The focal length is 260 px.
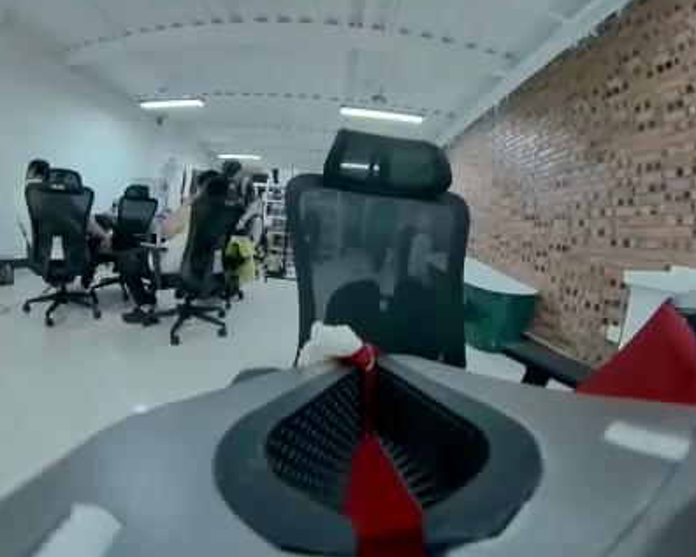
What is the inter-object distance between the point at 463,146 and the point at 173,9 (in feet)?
12.663

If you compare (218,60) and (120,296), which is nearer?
(120,296)

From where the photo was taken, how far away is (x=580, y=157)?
4.358ft

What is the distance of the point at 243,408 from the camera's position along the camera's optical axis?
0.073 m

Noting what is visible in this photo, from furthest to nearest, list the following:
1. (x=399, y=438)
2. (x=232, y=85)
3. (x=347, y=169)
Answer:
(x=232, y=85), (x=347, y=169), (x=399, y=438)

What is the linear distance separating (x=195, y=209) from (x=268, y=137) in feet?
11.583

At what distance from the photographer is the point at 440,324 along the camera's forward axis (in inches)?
26.04

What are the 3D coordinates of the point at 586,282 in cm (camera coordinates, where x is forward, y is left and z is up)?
(138.0, -153.1, -8.4)

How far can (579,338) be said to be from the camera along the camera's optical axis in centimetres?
142.4

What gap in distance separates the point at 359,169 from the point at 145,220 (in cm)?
276.8

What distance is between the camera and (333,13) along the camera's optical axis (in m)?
1.704

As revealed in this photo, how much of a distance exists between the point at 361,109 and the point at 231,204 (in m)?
2.403

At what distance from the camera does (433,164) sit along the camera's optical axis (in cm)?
64.5

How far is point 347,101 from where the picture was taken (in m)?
3.490

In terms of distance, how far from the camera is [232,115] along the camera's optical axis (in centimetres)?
394.7

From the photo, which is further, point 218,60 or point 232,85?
point 232,85

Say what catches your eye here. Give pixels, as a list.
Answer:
- brick wall (670, 134)

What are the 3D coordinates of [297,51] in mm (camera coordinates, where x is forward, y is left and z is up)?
(2321, 605, 2534)
